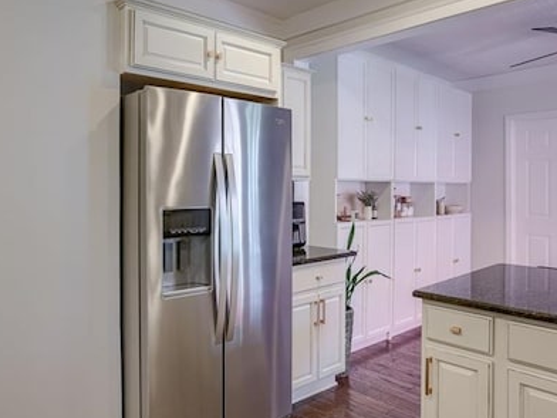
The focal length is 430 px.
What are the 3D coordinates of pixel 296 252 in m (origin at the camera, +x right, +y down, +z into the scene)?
(0.11, 0.30, 3.11)

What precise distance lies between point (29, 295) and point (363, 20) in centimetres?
253

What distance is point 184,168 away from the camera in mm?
2024

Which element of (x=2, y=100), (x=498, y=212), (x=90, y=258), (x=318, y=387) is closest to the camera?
(x=2, y=100)

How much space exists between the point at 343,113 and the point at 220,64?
4.92ft

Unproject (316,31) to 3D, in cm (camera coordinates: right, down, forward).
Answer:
(27, -129, 312)

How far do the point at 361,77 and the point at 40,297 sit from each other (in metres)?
3.02

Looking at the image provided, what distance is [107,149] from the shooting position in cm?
200

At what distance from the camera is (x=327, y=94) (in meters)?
3.58

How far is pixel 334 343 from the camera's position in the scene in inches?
125

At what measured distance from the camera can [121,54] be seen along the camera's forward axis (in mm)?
1996

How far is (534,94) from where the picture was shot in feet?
15.9

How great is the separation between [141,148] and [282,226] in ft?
3.04

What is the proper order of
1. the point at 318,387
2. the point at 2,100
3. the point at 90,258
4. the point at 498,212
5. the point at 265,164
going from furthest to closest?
the point at 498,212, the point at 318,387, the point at 265,164, the point at 90,258, the point at 2,100

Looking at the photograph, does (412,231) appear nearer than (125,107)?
No

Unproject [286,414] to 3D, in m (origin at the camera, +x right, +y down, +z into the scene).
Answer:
(0.03, 1.18, 2.59)

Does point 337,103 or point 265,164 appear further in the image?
point 337,103

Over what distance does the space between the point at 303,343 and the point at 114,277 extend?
1394 mm

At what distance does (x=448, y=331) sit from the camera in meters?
1.96

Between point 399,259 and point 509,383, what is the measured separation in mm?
2436

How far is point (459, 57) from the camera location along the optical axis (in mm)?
4357

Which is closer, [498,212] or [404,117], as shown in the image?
[404,117]

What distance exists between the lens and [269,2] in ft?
9.84
